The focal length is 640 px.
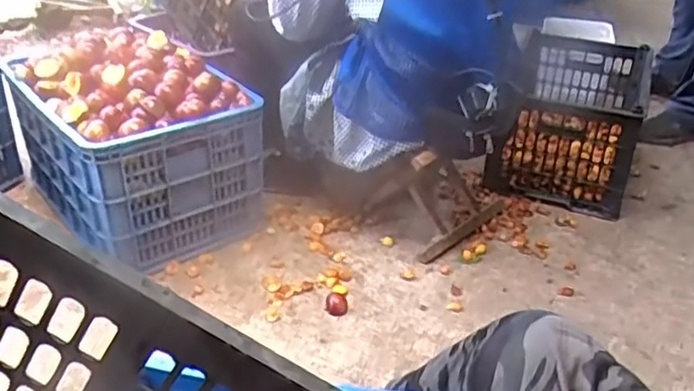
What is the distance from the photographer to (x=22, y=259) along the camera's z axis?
0.442m

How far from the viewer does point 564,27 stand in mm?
2279

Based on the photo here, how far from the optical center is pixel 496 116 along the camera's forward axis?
121.0 cm

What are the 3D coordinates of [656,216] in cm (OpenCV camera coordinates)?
(80.2, 5.4, 160.8)

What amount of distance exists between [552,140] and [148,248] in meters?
1.035

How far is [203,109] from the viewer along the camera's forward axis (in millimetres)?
1255

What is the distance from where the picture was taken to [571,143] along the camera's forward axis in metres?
1.654

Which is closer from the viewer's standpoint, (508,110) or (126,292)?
(126,292)

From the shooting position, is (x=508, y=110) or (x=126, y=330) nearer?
(x=126, y=330)

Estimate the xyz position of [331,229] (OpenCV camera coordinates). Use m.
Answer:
(-0.036, 0.079, 1.476)

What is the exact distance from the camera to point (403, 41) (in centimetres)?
115.0

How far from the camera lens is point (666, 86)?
2.374 metres

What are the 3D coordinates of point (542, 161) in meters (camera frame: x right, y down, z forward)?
(0.517, -0.091, 1.656)

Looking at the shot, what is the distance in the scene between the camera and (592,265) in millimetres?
1444

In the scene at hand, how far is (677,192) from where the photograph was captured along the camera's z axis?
1.732 m

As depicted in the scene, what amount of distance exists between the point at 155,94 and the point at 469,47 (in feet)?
1.998

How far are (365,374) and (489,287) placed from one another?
35.9cm

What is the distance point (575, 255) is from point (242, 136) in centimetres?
80.9

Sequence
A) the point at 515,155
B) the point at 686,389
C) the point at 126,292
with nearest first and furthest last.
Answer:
the point at 126,292 < the point at 686,389 < the point at 515,155

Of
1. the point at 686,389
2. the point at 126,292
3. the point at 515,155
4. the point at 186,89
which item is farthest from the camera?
the point at 515,155

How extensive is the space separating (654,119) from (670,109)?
0.257ft

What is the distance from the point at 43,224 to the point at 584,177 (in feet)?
4.744

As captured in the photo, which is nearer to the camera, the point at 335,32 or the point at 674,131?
the point at 335,32
